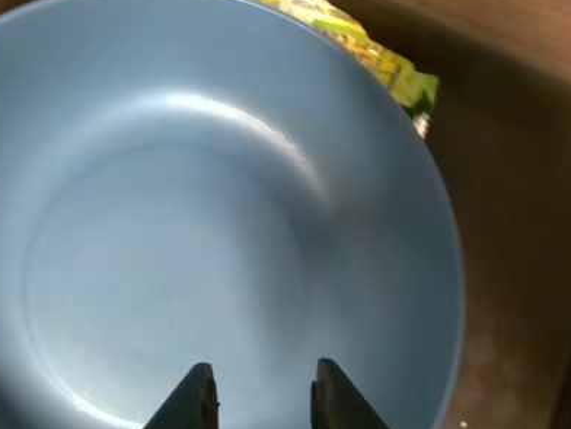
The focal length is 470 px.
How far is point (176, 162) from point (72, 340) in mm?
85

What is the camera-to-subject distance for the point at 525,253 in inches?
8.71

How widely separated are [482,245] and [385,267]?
6.4 cm

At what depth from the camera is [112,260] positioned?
0.19 m

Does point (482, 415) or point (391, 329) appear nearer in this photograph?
point (391, 329)

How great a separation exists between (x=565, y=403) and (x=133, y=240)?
0.20 metres

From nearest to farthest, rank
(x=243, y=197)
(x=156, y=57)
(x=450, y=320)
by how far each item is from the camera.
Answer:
(x=450, y=320), (x=156, y=57), (x=243, y=197)

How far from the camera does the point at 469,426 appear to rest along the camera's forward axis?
0.20m

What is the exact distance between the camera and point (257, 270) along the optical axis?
201 millimetres

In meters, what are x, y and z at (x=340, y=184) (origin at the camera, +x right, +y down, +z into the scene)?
(0.022, -0.012, 0.196)

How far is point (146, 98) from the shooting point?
19.1 cm

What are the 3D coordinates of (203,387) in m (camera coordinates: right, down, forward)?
(-0.014, 0.030, 0.079)

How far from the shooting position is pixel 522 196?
225 millimetres

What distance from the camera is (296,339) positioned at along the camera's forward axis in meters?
0.20

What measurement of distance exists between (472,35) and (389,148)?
4.08 inches

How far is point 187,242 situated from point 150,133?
0.161 feet

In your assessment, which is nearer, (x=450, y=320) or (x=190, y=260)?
(x=450, y=320)

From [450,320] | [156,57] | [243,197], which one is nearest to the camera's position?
[450,320]

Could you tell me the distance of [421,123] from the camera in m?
0.20

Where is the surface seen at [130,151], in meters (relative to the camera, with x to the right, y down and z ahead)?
(-0.067, -0.027, 0.199)

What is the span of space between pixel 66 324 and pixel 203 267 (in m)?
0.06

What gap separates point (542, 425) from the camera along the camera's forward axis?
0.21 m

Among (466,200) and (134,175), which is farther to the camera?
(466,200)
